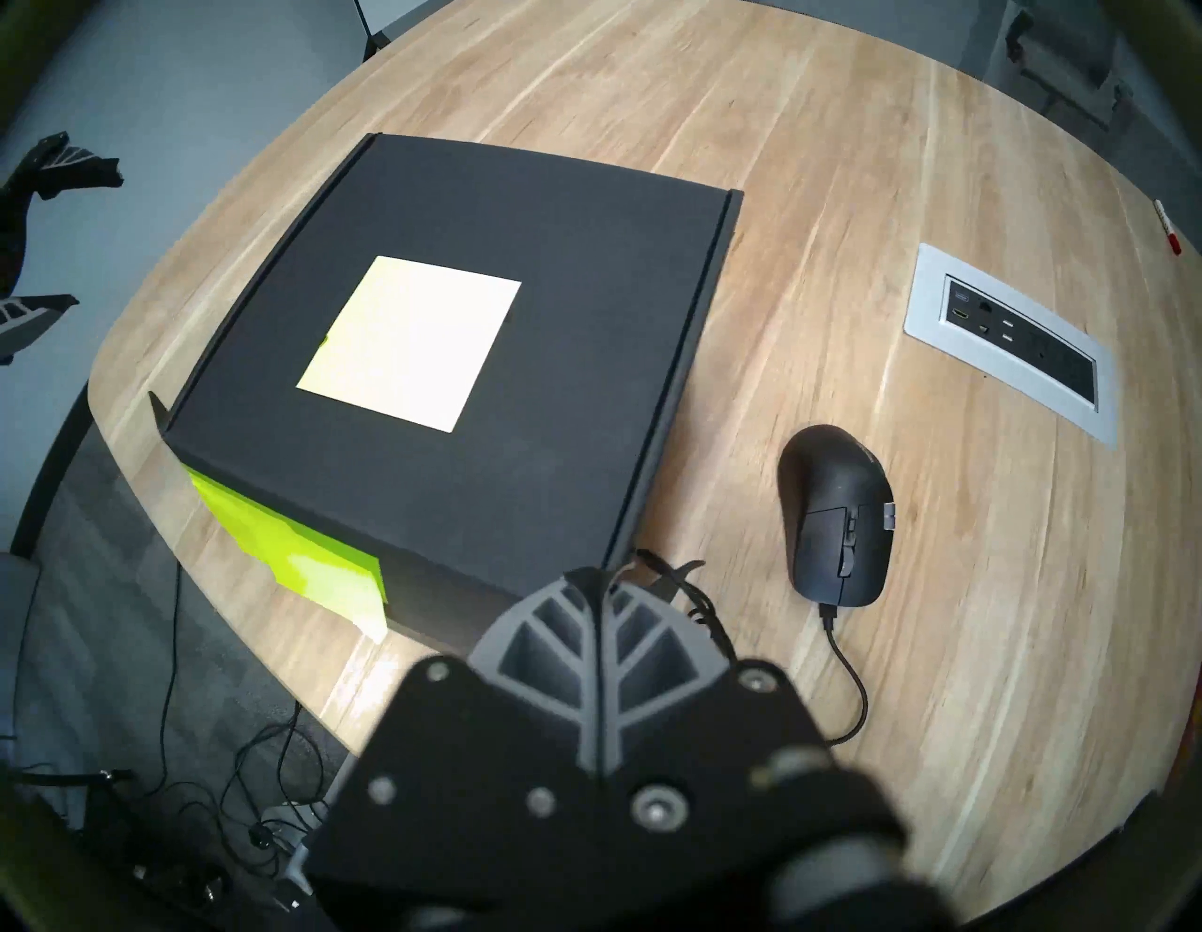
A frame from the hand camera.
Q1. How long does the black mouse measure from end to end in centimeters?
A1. approximately 12.2cm

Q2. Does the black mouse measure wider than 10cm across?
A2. no

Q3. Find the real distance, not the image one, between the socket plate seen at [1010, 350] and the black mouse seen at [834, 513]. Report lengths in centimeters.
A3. approximately 26.8cm

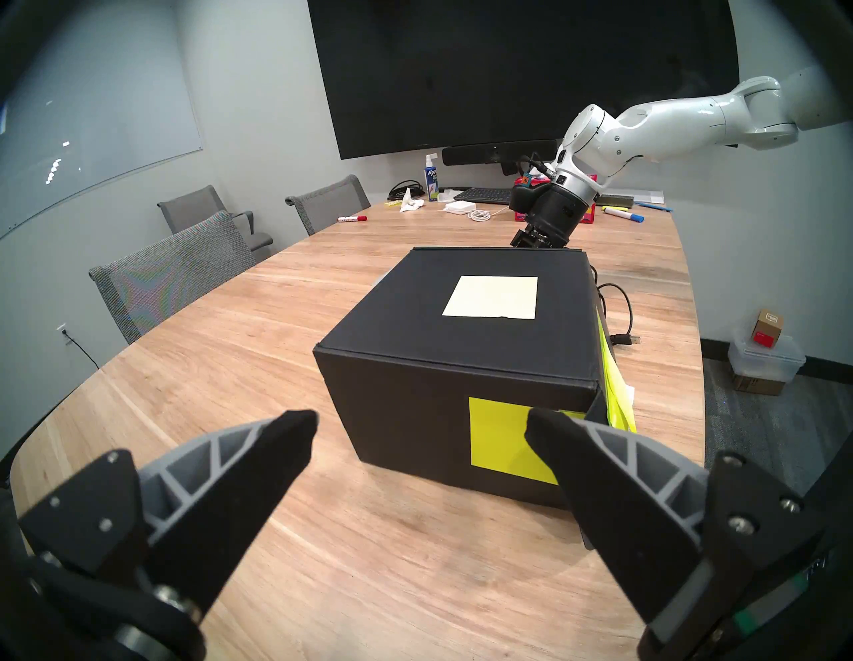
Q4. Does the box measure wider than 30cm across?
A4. no

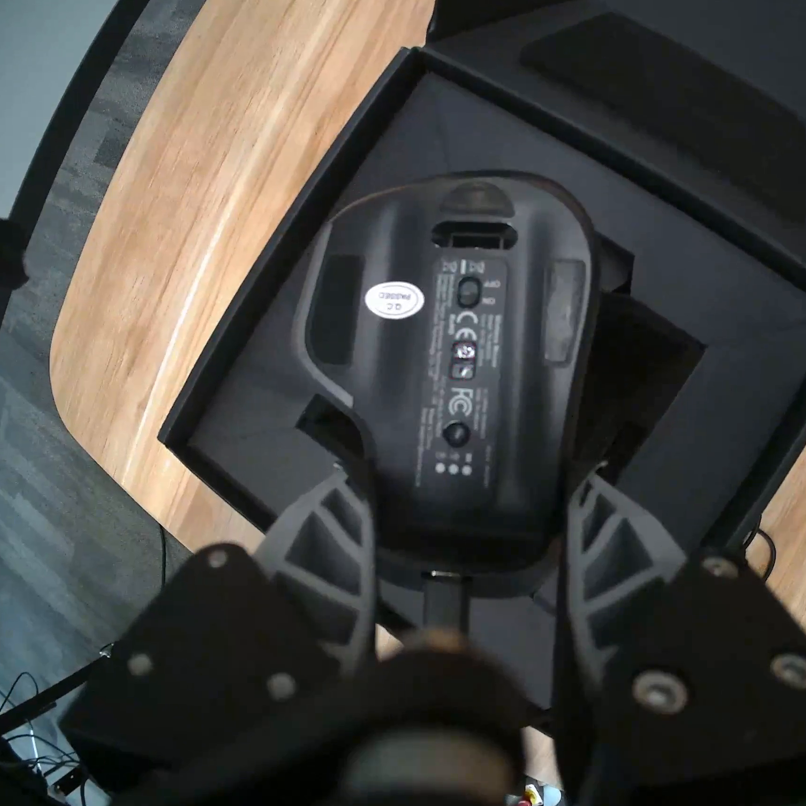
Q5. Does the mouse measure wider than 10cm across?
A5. no

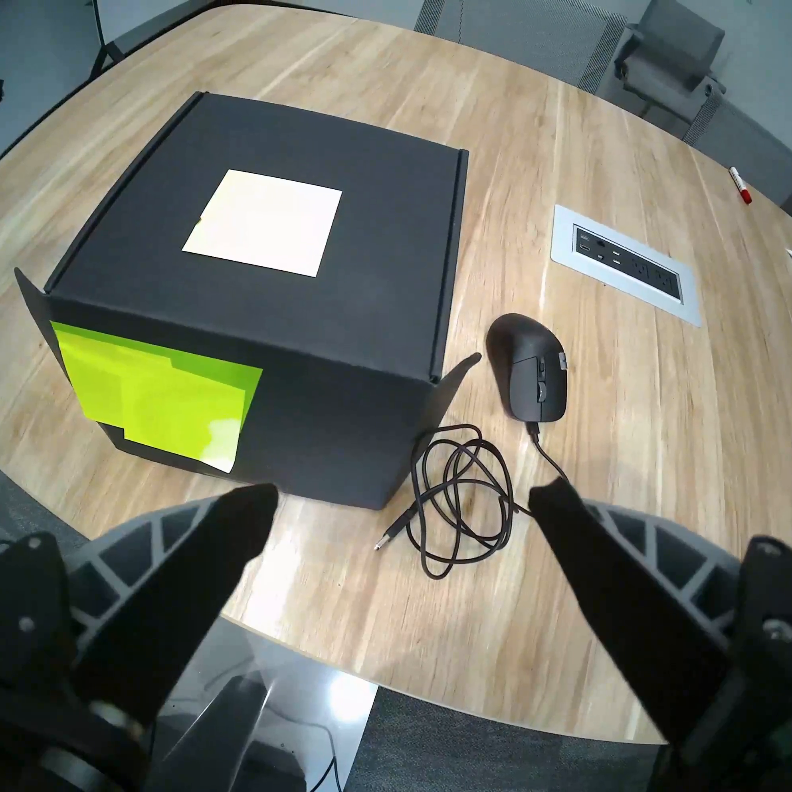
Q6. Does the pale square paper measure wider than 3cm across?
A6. yes

